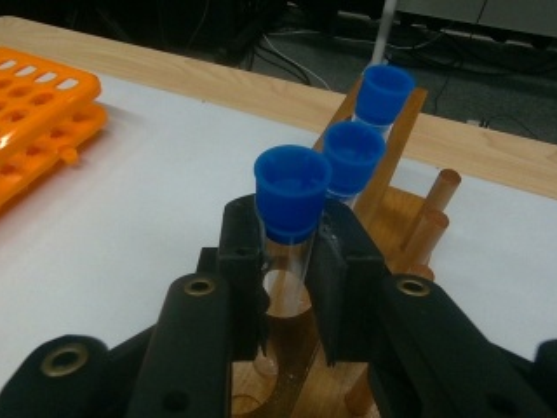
> is the surface at (331, 227) nearer to camera compared to the surface at (514, 194)
Write 1 for yes and 0 for no.
1
> is the surface at (143, 134) nearer to camera compared to the surface at (284, 155)
Write 1 for yes and 0 for no.
0
> is the surface at (0, 63) nearer to camera compared to the surface at (556, 114)
Write 1 for yes and 0 for no.
1
